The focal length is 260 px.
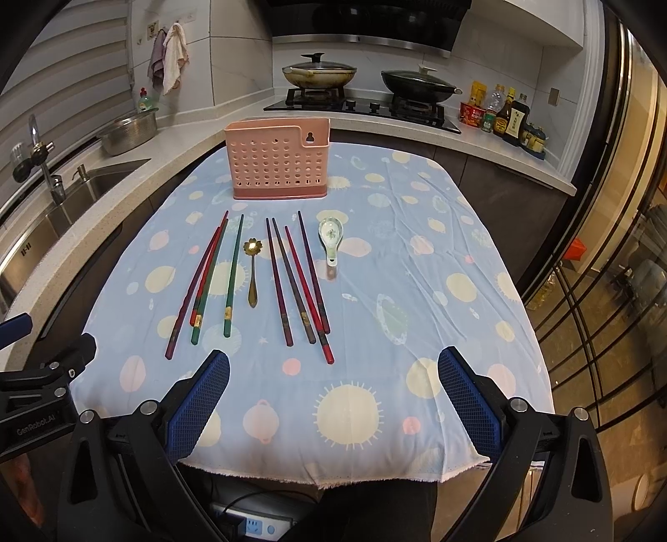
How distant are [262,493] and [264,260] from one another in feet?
1.385

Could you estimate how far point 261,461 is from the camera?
19.0 centimetres

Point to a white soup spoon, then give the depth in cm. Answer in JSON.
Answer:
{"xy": [332, 238], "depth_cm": 39.3}

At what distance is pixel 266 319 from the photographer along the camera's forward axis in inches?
11.56

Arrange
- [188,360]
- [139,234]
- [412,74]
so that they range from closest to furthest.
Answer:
[188,360]
[139,234]
[412,74]

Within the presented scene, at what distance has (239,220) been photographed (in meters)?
0.418

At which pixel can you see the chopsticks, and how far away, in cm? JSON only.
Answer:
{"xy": [303, 280], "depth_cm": 33.3}

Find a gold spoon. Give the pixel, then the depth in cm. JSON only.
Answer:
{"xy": [252, 271], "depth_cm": 34.2}

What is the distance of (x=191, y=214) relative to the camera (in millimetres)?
424

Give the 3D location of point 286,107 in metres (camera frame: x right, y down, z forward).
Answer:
(-0.191, -0.671, 0.831)

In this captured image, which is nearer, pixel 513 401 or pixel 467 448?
pixel 513 401

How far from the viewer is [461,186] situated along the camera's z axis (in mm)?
826

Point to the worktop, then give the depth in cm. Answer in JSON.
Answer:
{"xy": [417, 267], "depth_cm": 36.4}

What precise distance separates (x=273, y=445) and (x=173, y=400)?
172 millimetres

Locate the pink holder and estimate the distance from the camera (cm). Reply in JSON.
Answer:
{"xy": [277, 167], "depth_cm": 41.9}

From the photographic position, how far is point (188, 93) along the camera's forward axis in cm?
68.5

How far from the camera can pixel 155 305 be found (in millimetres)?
290

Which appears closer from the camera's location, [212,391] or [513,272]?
[212,391]

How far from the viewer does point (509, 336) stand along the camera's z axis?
0.292 meters

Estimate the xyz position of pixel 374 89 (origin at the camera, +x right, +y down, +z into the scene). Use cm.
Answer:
(20.2, -98.9, 106.5)

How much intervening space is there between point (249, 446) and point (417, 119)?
1055 millimetres

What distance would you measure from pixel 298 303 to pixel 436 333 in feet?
0.561
